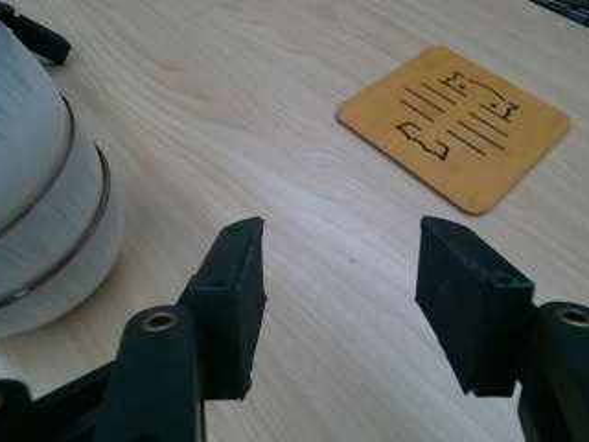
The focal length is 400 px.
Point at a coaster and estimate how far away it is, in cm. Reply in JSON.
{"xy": [457, 124], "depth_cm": 31.3}
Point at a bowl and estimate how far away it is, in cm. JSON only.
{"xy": [11, 262], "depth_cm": 16.0}
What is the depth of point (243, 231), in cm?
9.4
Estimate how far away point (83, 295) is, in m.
0.20
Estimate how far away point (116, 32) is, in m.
0.38
